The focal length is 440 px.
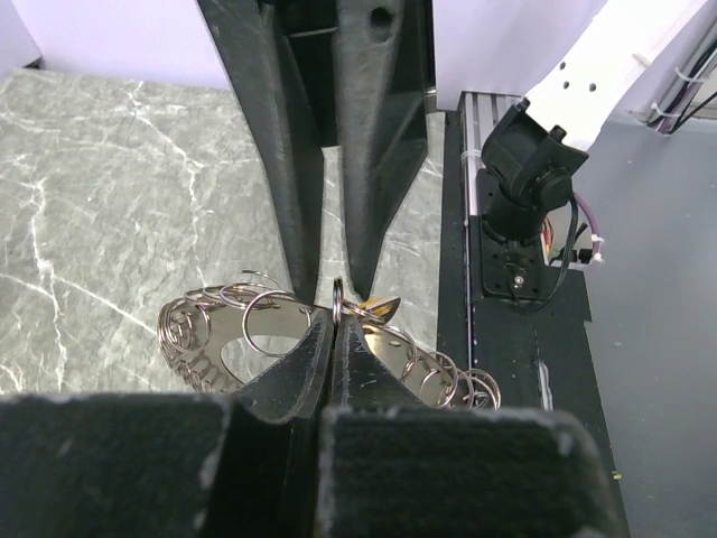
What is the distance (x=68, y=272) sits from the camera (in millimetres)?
471

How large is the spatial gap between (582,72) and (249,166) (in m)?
0.398

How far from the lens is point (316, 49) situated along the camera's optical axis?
151 mm

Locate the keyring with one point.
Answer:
(206,327)

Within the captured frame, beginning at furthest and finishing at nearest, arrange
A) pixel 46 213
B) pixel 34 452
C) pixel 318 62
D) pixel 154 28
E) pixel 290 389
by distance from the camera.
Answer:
1. pixel 154 28
2. pixel 46 213
3. pixel 318 62
4. pixel 290 389
5. pixel 34 452

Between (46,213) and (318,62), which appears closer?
(318,62)

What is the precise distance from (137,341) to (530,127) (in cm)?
42.5

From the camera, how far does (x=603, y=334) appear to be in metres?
0.440

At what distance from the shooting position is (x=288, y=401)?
0.251ft

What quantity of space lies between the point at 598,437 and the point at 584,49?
1.089 ft

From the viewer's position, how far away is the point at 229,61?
0.126 metres

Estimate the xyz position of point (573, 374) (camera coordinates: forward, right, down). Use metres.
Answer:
(0.413, 0.205, 0.098)

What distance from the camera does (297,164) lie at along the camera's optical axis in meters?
0.136

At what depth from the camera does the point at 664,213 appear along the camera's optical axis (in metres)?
0.546

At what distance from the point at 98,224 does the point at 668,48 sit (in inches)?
30.58

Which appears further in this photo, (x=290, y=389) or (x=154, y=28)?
(x=154, y=28)

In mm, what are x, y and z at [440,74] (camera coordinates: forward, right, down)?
(675, 130, -305)

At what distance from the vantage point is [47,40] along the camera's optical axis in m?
0.717
